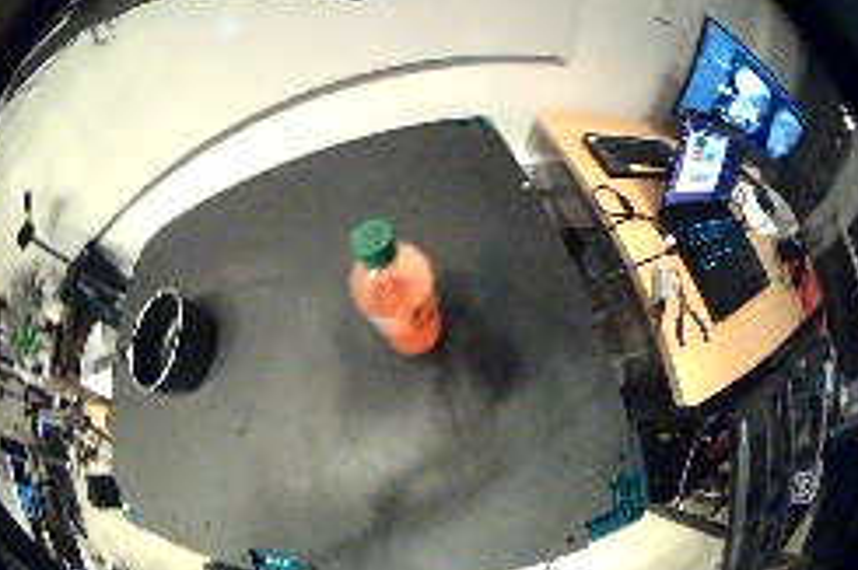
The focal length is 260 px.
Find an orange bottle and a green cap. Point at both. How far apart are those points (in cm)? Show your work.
Orange bottle: pixel (397, 291), depth: about 20.7 cm
Green cap: pixel (372, 236), depth: about 17.6 cm
Offset across the image: about 3.9 cm
Depth offset = 20.7 - 17.6 = 3.1 cm
Distance = sqrt(offset across the image^2 + depth offset^2) = sqrt(3.9^2 + 3.1^2) = 5.0 cm
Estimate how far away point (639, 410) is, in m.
0.79
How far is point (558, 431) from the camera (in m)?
0.31
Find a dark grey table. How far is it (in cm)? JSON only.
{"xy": [334, 435], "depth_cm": 34.5}
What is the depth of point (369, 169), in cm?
52.8
